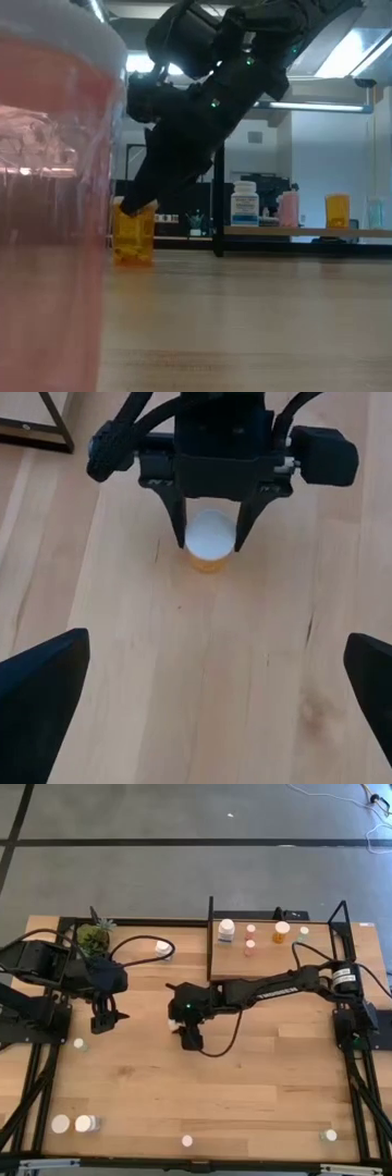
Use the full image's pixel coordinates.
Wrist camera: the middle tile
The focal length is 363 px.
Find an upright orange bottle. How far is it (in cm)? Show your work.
Position in the image: (208, 558)
Edges: (186, 540), (235, 540)
Size in the image = 235 - 186 = 49 px
Real size ≈ 4.2 cm
Depth = focal length · real size / size in the image = 363 · 4.2 / 49 = 31.1 cm
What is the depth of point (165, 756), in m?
0.335
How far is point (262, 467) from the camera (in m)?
0.201
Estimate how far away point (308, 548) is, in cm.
37.9
